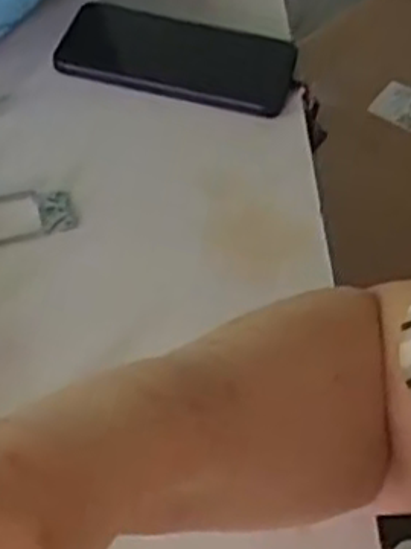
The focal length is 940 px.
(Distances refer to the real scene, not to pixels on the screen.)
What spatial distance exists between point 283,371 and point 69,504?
133 millimetres

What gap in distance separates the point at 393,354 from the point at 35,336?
0.728 ft

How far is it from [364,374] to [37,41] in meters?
0.434

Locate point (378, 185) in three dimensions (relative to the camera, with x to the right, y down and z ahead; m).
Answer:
(0.231, -0.120, 1.259)

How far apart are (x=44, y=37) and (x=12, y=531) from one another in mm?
546

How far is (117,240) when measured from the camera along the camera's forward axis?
56.6 cm

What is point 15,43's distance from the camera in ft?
2.293

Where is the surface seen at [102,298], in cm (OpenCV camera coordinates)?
(-6.0, 1.4, 54.5)

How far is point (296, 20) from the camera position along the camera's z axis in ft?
6.744

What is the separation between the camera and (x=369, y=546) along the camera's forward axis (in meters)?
0.443

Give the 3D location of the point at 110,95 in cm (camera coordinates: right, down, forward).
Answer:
(-6.7, -12.5, 65.1)

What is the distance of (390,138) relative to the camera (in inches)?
47.45

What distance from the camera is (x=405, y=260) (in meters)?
1.336

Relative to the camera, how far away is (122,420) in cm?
26.6

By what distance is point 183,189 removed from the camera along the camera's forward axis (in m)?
0.597

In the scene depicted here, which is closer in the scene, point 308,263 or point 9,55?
point 308,263

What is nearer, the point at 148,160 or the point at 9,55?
the point at 148,160

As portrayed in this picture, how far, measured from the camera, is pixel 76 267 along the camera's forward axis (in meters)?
0.552

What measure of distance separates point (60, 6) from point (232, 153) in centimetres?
20.9

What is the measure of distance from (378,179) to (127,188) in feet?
2.374
